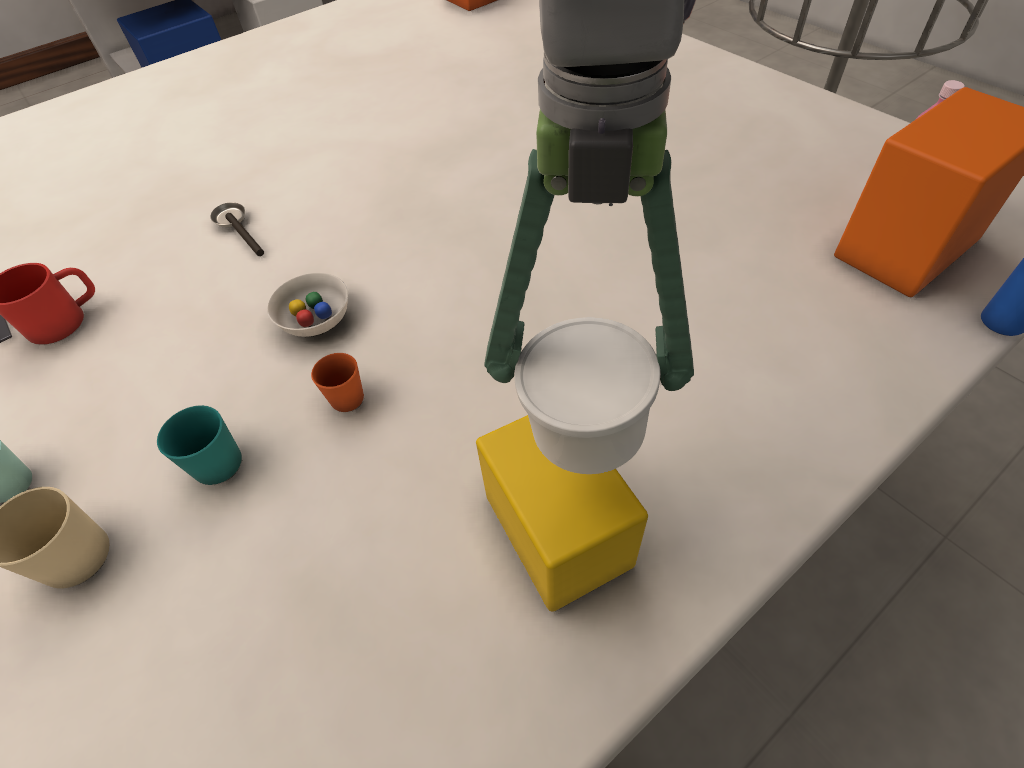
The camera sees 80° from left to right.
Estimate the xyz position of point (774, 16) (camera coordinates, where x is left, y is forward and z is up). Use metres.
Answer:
(-1.391, 3.242, 1.947)

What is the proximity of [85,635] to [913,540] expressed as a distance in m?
1.639

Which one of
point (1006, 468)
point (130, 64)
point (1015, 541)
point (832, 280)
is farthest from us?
point (130, 64)

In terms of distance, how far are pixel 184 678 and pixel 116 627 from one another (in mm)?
107

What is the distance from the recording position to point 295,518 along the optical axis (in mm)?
735

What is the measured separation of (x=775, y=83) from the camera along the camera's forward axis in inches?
50.94

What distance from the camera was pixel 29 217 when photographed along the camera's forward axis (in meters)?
1.153

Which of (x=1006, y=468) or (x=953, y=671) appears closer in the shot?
(x=953, y=671)

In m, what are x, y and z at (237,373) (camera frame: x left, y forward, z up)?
(0.396, 0.882, 0.015)

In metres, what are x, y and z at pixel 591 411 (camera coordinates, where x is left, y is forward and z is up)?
(-0.060, 0.461, -0.021)

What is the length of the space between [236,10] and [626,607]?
113.29 inches

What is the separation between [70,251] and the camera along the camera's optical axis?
1.081m

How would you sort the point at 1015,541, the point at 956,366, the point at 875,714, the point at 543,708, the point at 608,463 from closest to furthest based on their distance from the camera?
the point at 608,463 < the point at 543,708 < the point at 956,366 < the point at 875,714 < the point at 1015,541

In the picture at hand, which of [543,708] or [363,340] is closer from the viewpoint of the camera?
[543,708]

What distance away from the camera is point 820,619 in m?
1.370

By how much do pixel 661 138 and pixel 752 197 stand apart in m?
0.839

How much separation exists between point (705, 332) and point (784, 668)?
0.867 metres

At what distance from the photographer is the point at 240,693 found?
61.8 centimetres

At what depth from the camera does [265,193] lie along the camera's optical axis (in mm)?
1155

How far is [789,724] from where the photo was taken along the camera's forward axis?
4.096 feet

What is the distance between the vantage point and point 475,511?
0.727 meters

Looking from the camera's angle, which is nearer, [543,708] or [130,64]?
[543,708]

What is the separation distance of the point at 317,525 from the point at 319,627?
120 millimetres
